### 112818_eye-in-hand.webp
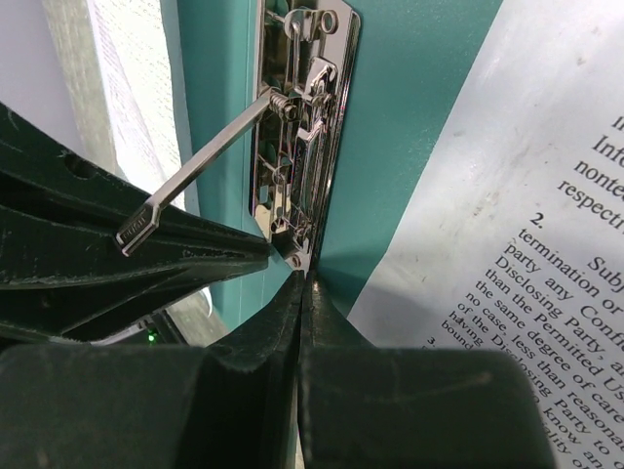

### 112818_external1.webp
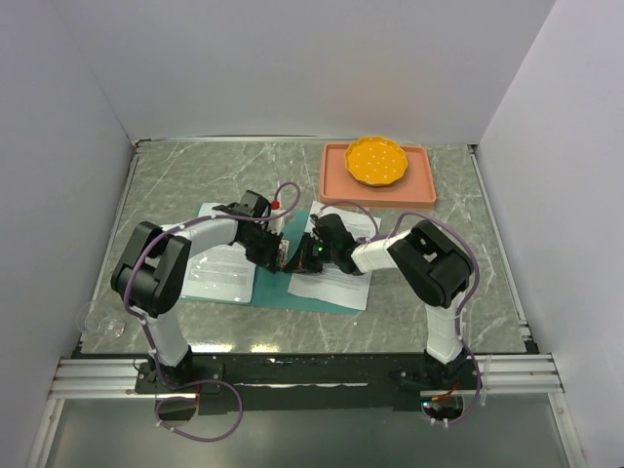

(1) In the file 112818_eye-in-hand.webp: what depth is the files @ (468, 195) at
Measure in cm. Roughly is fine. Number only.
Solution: 9
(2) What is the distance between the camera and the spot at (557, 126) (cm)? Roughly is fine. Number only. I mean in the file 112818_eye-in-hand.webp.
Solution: 7
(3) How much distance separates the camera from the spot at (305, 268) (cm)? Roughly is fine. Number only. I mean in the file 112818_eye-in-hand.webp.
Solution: 15
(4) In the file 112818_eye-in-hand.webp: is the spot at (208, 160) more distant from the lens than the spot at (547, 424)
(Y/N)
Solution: Y
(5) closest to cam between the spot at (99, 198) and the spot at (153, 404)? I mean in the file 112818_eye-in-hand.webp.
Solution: spot at (153, 404)
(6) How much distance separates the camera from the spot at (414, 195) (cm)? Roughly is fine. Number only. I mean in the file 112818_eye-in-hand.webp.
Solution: 10
